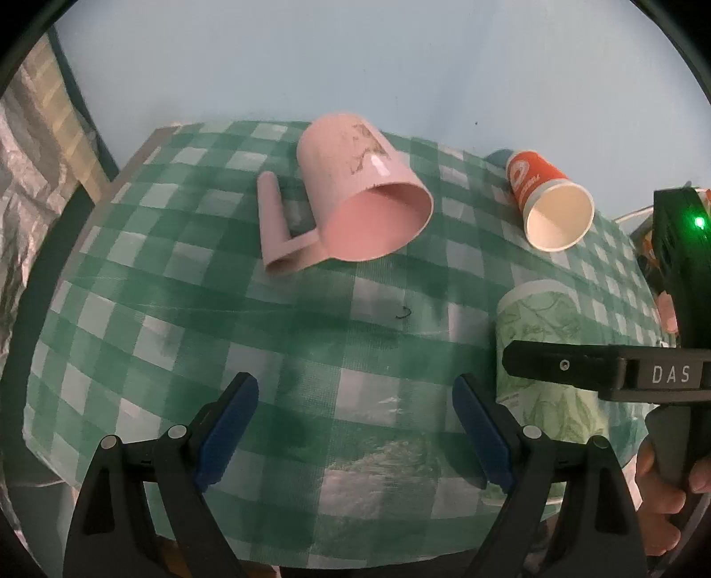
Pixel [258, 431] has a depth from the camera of 134 mm.
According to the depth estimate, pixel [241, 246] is 182 mm from the camera.
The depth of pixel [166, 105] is 218 mm.
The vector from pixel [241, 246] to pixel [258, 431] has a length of 125 mm.
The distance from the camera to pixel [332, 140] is 154 mm.
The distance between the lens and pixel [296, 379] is 151 mm.
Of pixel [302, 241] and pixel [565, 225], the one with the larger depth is pixel [565, 225].
